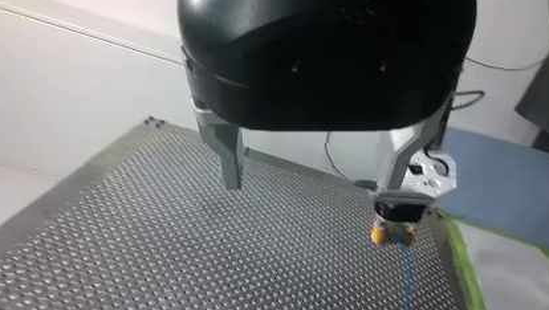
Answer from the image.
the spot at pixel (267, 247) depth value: 746 millimetres
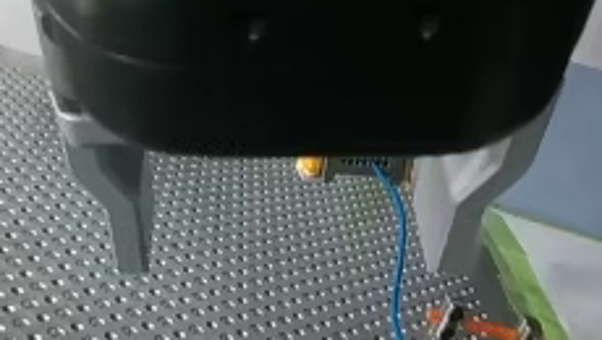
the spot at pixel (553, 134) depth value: 1148 millimetres
